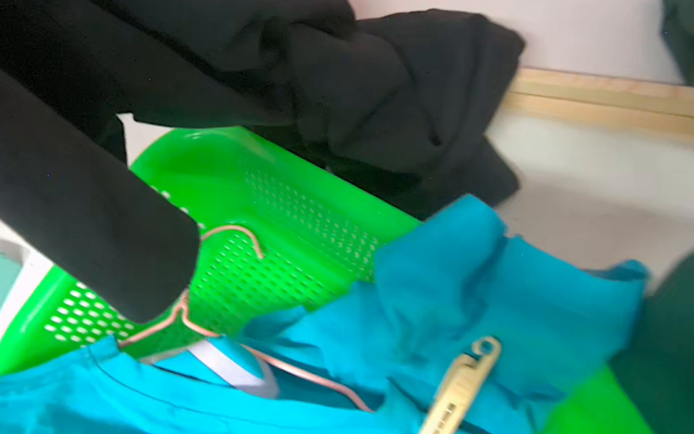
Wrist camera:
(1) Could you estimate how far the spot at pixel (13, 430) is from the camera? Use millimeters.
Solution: 240 mm.
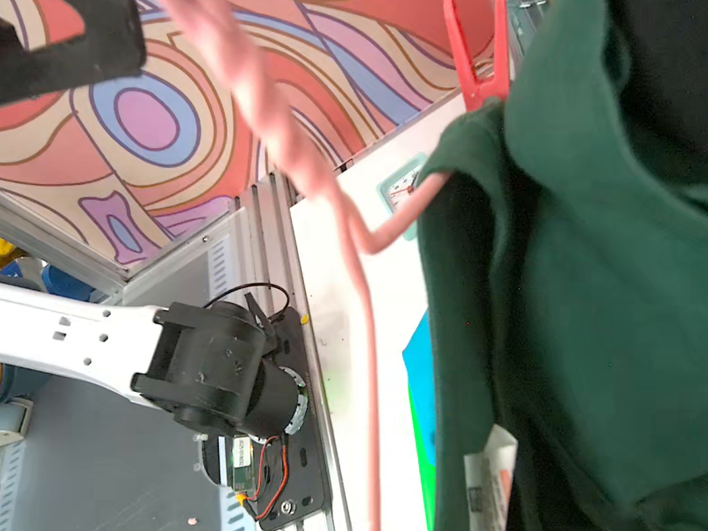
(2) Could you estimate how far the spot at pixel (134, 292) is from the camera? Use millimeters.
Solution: 667 mm.
